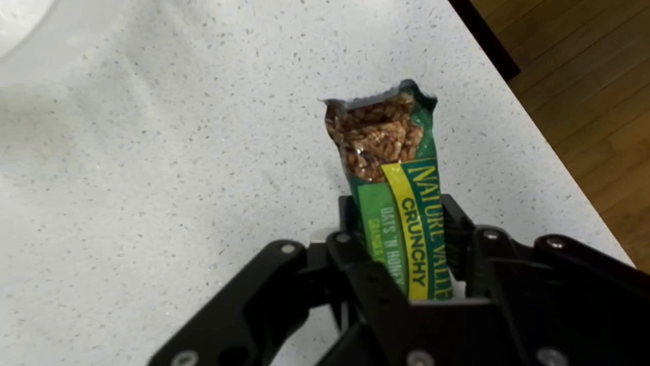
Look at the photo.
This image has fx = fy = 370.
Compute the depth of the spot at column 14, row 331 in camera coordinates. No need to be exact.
About 29 centimeters
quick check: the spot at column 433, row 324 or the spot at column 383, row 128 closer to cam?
The spot at column 433, row 324
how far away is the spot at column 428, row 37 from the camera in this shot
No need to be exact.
About 24 centimeters
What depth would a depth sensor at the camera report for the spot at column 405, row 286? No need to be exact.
About 15 centimeters
